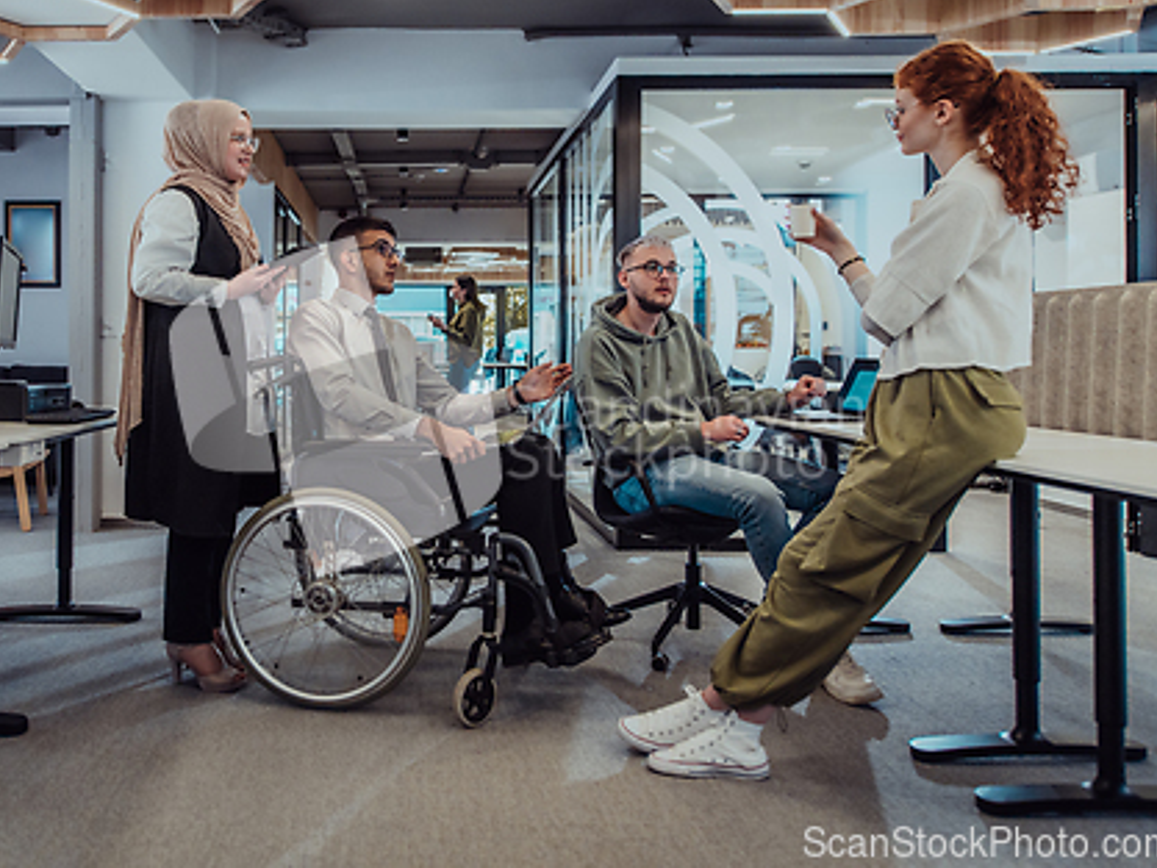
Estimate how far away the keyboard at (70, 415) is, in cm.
255.7
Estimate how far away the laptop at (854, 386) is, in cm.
293.6
